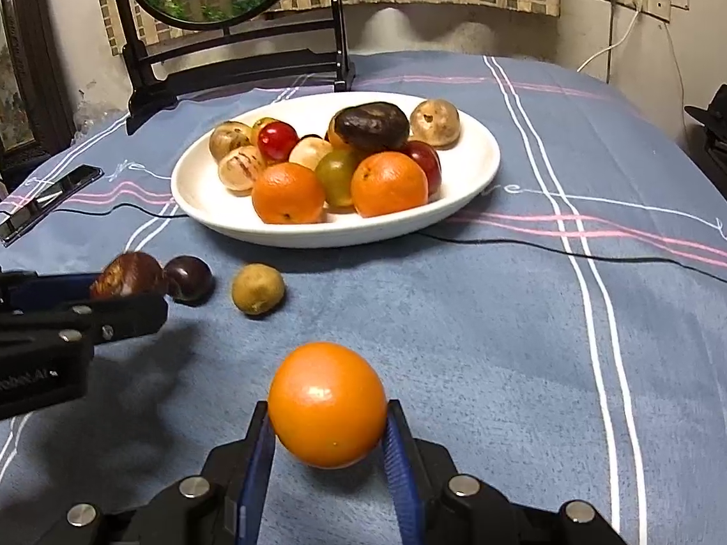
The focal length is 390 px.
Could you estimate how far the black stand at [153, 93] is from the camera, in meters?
0.542 meters
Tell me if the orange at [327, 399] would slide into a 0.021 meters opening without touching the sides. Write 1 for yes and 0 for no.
0
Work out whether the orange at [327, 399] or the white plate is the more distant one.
the white plate
